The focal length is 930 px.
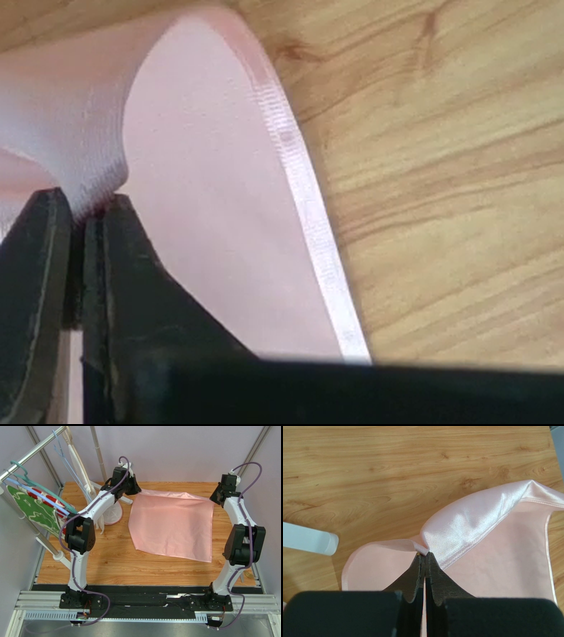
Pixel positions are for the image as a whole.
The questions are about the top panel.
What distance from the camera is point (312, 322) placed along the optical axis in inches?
11.45

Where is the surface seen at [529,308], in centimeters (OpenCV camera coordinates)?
(6.9, 2.7, 29.3)

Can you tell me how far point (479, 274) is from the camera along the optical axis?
0.291 meters

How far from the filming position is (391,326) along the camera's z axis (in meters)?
0.294

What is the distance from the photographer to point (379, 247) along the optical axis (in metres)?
0.291

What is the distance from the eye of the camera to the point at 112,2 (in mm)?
280

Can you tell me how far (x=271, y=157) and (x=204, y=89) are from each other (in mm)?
29

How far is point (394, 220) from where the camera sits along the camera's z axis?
289 mm

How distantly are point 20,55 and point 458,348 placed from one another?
15.8cm

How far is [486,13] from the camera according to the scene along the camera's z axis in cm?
27.9

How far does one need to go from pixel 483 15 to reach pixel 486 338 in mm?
94

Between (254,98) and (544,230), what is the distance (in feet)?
0.296

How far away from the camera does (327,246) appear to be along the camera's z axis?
0.289m

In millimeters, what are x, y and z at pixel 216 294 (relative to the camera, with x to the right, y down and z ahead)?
(-21, 24, 285)

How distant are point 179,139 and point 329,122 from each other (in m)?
0.045

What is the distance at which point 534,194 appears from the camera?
28.7 centimetres

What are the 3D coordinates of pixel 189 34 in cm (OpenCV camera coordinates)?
(-2.8, -5.4, 27.9)
